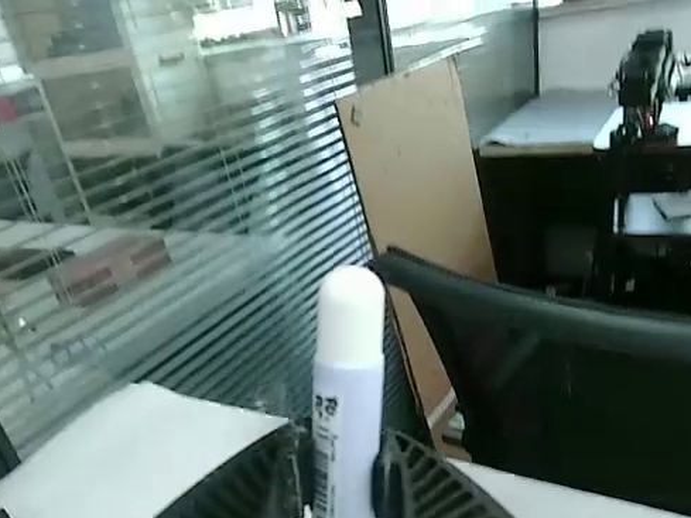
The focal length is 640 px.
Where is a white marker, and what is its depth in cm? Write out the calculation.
Pixel: (348, 391)
Endpoints: (315, 471), (370, 473)
Span in pixels = sqrt((370 - 315)^2 + (473 - 471)^2) = 55 px
True span ≈ 1.1 cm
Distance from the camera = focal length * true span / span in pixels = 640 * 1.1 / 55 = 12.8 cm
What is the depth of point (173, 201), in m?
0.99
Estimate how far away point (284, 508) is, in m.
0.11
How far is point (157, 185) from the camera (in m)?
0.96
